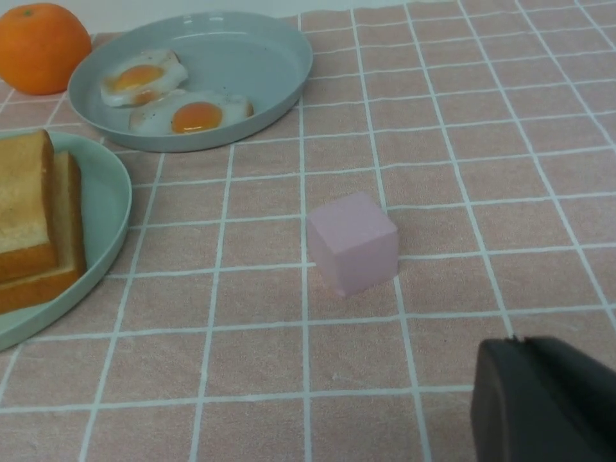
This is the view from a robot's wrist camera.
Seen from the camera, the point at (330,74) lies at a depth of 46.2 cm.
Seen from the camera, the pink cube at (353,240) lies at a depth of 27.6 cm.
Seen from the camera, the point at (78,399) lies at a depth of 26.4 cm.
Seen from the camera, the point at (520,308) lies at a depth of 28.4 cm.
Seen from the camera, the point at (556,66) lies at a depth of 44.2 cm.
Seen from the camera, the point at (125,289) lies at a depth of 31.2 cm.
